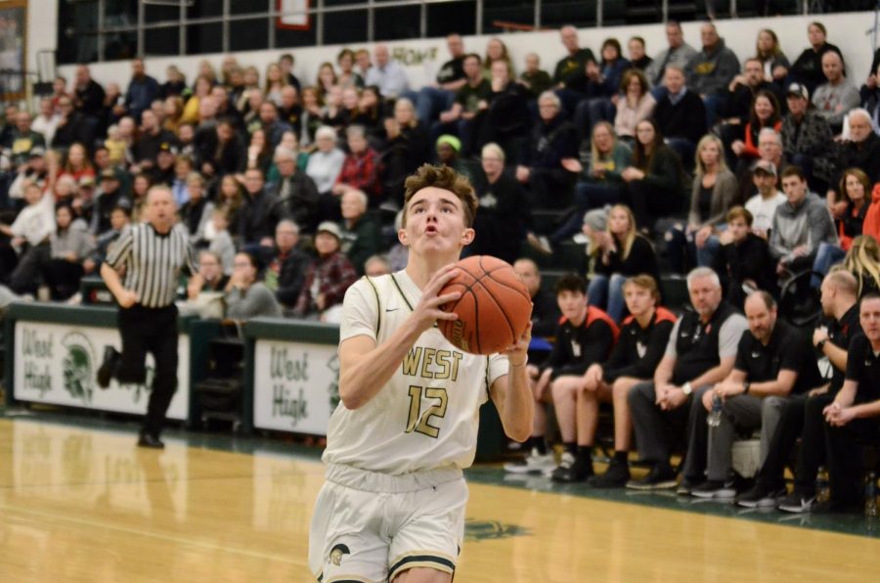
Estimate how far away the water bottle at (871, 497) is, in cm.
935.2
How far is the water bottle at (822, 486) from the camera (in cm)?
993.4
